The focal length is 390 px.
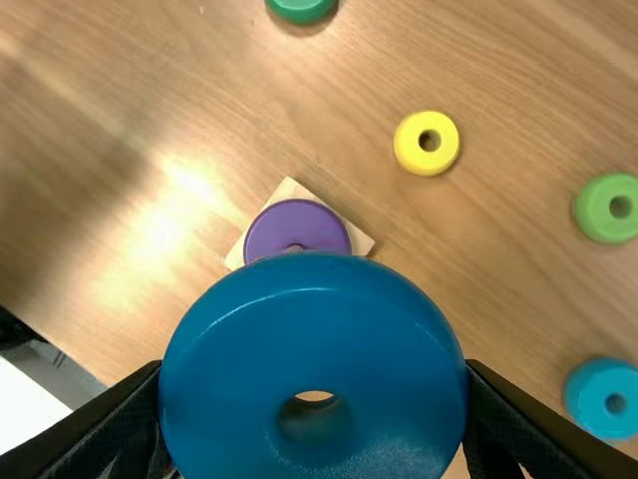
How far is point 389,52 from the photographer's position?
302 mm

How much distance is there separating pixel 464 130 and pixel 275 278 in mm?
278

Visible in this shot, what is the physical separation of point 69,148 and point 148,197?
0.08m

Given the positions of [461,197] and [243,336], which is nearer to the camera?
[243,336]

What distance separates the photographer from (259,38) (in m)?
0.31

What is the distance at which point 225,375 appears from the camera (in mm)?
76

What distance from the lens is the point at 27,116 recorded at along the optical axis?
0.32 m

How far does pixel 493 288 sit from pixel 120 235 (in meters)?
0.31

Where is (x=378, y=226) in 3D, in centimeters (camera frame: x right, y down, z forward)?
(5.2, -1.2, 31.0)

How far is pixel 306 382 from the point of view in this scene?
77 millimetres

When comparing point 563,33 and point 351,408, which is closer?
point 351,408

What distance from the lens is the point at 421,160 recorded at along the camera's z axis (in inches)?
11.27

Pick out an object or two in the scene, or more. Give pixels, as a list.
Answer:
- dark blue ring (314,325)
- light blue ring (597,385)
- yellow ring (409,153)

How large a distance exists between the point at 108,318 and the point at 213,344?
0.29 m

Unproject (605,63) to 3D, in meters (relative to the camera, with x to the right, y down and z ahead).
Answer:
(0.227, -0.138, 0.297)

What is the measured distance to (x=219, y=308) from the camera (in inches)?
2.95

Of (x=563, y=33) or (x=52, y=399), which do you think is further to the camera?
(x=52, y=399)

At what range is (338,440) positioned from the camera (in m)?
0.09
